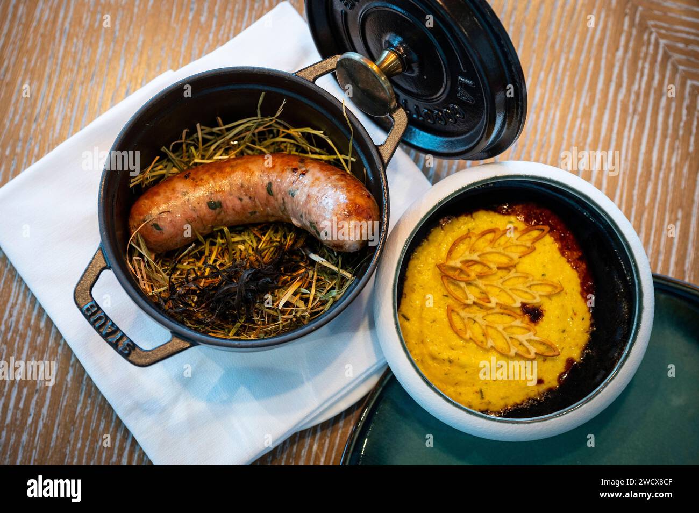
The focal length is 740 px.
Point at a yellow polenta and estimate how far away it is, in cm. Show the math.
Pixel: (468, 356)
Endpoints: (403, 297), (584, 346)
Apparent size = sqrt((584 - 403)^2 + (346 - 297)^2) = 188 px
Real size: about 9.5 cm
Distance from the camera = focal length * real size / apparent size = 740 * 9.5 / 188 = 37.4 cm
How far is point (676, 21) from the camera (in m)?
0.453
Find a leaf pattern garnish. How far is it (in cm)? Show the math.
Pixel: (500, 289)
Endpoints: (447, 289), (562, 288)
Apparent size = sqrt((562 - 447)^2 + (289 - 288)^2) = 115 px
Real size: about 5.8 cm
Distance from the camera = focal length * real size / apparent size = 740 * 5.8 / 115 = 37.3 cm
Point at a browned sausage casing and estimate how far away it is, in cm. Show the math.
Pixel: (254, 201)
Endpoints: (133, 205), (370, 195)
Apparent size = sqrt((370 - 133)^2 + (205 - 195)^2) = 237 px
Real size: about 11.7 cm
Distance from the camera = focal length * real size / apparent size = 740 * 11.7 / 237 = 36.5 cm
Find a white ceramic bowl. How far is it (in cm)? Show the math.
Pixel: (611, 333)
Endpoints: (378, 272), (653, 310)
Apparent size = sqrt((653 - 378)^2 + (310 - 272)^2) = 278 px
Real size: about 13.6 cm
Distance from the camera = focal length * real size / apparent size = 740 * 13.6 / 278 = 36.2 cm
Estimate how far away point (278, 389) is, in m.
0.396
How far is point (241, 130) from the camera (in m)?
0.392
